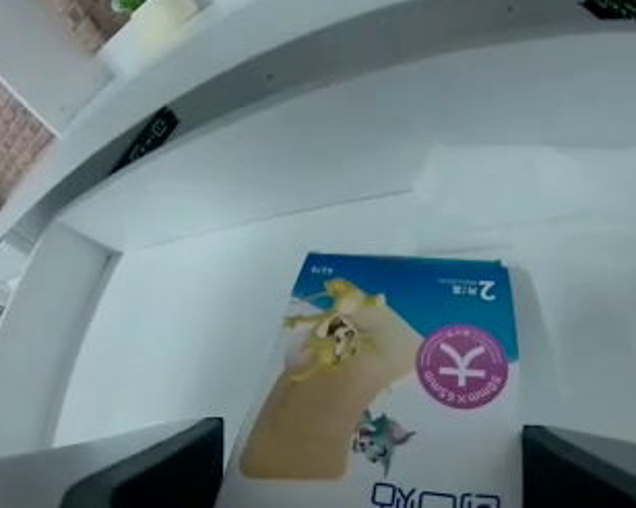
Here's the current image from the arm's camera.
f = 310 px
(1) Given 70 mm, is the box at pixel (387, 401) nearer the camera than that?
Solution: no
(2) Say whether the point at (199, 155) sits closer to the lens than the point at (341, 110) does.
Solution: no
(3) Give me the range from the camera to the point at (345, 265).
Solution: 119 mm
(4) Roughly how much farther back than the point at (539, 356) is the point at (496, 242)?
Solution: 33 mm
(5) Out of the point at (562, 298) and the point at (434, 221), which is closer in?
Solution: the point at (562, 298)
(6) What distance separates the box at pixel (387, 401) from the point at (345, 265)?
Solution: 52 mm
